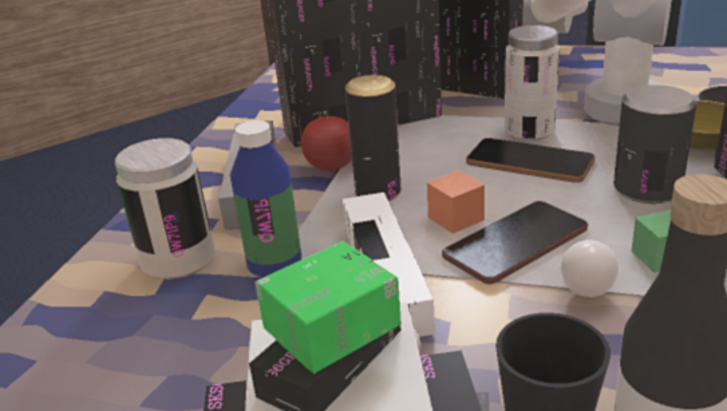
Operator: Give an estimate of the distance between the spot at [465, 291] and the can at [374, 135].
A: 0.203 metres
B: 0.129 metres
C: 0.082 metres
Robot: A: 0.203 metres
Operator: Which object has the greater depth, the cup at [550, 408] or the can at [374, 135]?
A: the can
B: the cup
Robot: A: the can
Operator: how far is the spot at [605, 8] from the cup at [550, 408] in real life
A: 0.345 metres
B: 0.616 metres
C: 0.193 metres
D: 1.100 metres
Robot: B: 0.616 metres
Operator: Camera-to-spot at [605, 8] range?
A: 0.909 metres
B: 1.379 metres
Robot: A: 0.909 metres
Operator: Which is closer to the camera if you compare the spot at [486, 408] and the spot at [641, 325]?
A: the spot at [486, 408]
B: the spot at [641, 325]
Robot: B: the spot at [641, 325]
